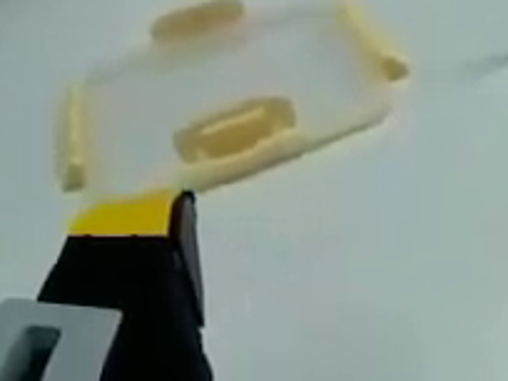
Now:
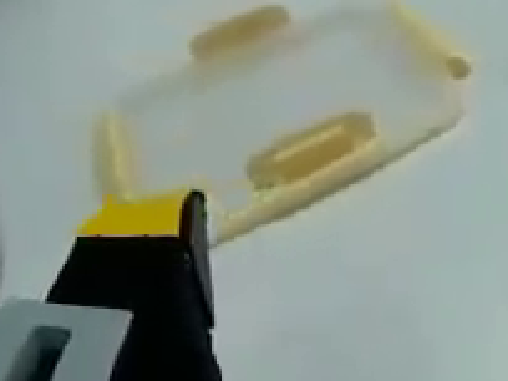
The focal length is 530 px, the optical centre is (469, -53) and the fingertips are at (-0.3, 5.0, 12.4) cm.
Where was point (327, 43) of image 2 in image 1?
[273, 39]
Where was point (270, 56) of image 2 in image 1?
[221, 47]
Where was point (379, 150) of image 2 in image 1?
[300, 138]
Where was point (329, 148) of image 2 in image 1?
[249, 128]
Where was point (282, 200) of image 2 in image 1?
[205, 173]
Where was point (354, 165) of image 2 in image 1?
[275, 149]
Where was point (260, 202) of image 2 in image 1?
[185, 174]
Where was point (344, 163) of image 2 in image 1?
[265, 145]
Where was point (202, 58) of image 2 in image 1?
[161, 42]
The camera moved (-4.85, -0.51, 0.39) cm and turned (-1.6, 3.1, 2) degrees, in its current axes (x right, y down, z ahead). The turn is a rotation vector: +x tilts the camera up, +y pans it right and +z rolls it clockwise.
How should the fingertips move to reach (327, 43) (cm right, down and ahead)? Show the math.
Match in image 1: (273, 39)
Lens distortion: noticeable, but triangulation still works here
Without the rotation = (273, 39) rotated by (1.6, -3.1, -2) degrees = (244, 33)
Parallax in x = 244 − 327 = -83 px
Pixels from centre = 244 − 469 = -225 px
Depth = (focal length × move right − pixels from centre × move ahead) ÷ parallax = (530 × (-4.85) − (-225) × 0.39) ÷ (-83) = (-2570.5 − (-87.75)) ÷ (-83) = -2482.75 ÷ (-83) = 29.9 cm
Right of the camera ≈ -8.3 cm
Down from the camera ≈ 5.6 cm
From the fingertips = (right, down, depth) − fingertips = (-8.3, 5.6, 29.9) − (-0.3, 5.0, 12.4) = (-8.0, 0.6, 17.5) cm
Is that point where the fingertips would close? no
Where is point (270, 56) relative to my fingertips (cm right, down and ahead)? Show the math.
Match in image 1: (221, 47)
Lens distortion: too large to triangulate
Depth ≈ 29.0 cm
Right of the camera ≈ -11.7 cm
Down from the camera ≈ 6.3 cm
From the fingertips = (right, down, depth) − fingertips = (-11.7, 6.3, 29.0) − (-0.3, 5.0, 12.4) = (-11.4, 1.3, 16.6) cm
Is that point where the fingertips would close? no
